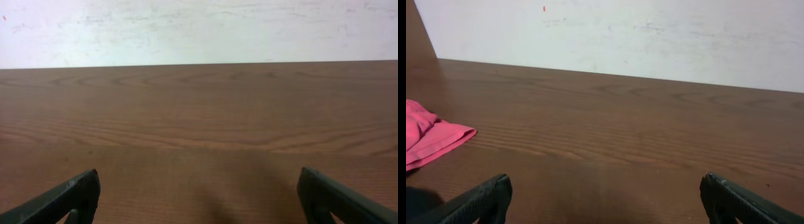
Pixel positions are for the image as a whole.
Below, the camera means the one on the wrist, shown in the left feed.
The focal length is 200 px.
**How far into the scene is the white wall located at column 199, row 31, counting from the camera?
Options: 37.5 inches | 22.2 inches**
22.2 inches

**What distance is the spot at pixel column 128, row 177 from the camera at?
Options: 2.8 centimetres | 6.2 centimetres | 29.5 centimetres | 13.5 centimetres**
29.5 centimetres

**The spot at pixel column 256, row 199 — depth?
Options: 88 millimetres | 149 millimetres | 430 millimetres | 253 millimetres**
253 millimetres

